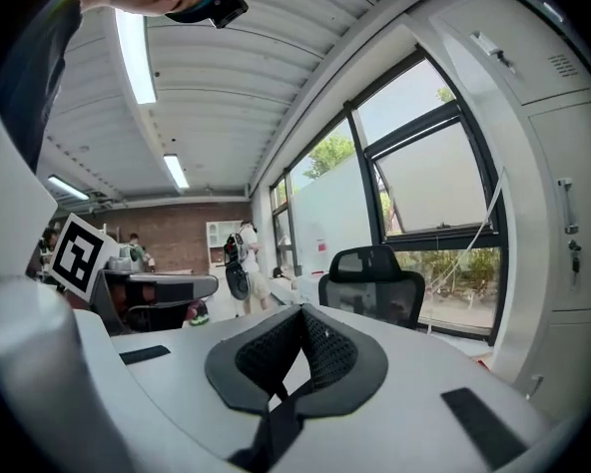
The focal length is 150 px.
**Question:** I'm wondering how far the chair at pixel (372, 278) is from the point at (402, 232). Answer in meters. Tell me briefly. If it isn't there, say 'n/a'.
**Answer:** The point at (402, 232) and the chair at pixel (372, 278) are 0.87 m apart.

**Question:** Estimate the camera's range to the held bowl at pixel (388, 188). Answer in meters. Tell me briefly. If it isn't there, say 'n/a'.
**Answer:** n/a

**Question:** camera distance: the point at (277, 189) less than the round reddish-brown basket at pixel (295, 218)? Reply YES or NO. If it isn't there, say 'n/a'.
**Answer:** n/a

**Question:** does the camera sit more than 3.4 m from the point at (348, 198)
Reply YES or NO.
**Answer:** NO

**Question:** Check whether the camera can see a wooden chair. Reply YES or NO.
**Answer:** NO

